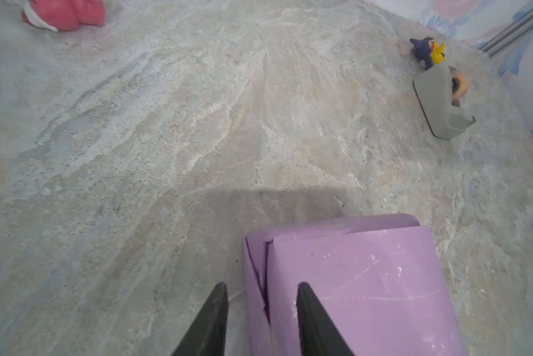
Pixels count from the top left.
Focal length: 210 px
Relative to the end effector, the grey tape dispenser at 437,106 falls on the right.
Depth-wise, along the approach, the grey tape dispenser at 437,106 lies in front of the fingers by thirty-one centimetres.
